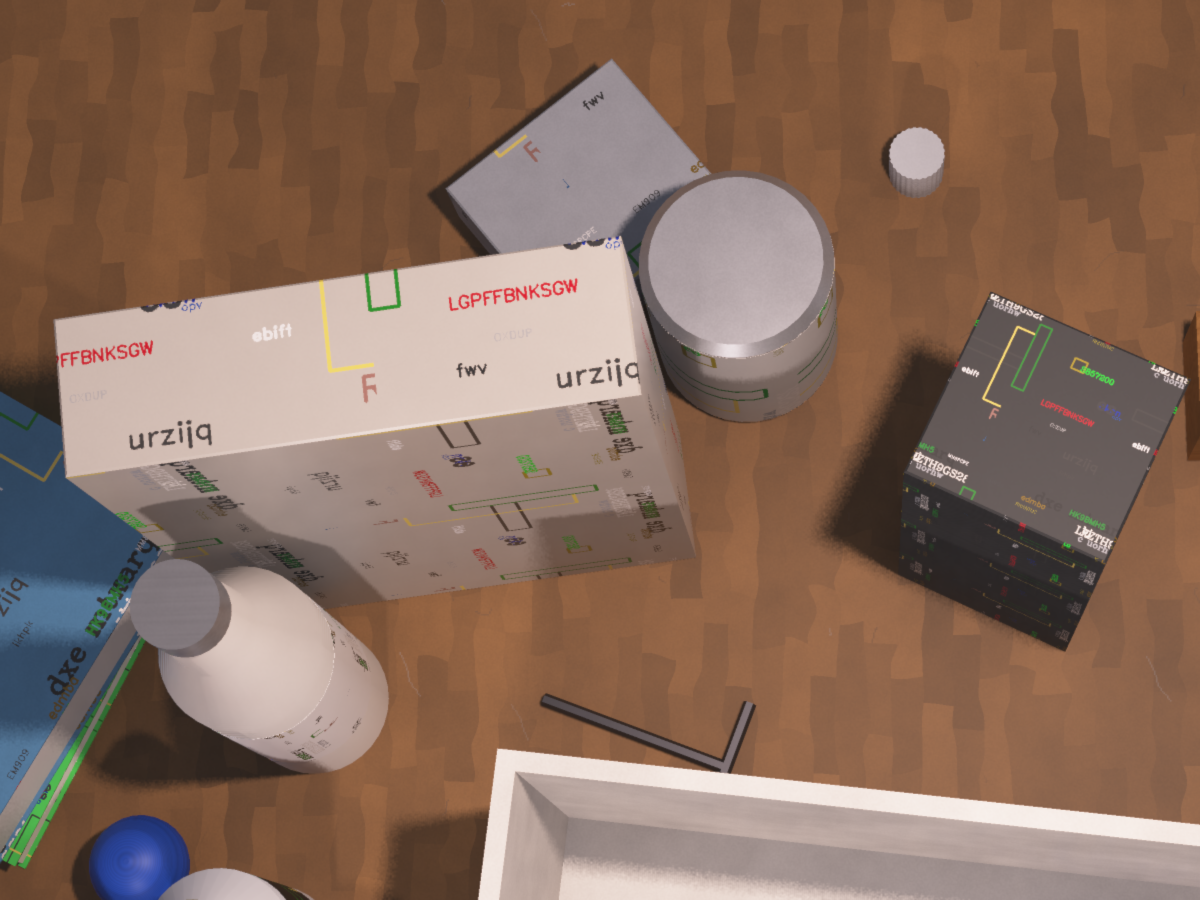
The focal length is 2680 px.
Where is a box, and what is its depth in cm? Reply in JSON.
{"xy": [1031, 468], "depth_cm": 89.8}
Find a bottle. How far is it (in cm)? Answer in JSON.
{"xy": [261, 663], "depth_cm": 93.1}
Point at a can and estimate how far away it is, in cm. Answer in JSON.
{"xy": [741, 294], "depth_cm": 100.6}
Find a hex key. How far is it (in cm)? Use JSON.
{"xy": [660, 740], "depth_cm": 107.7}
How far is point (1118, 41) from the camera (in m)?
1.130
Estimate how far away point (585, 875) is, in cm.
107.0
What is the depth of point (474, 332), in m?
0.844
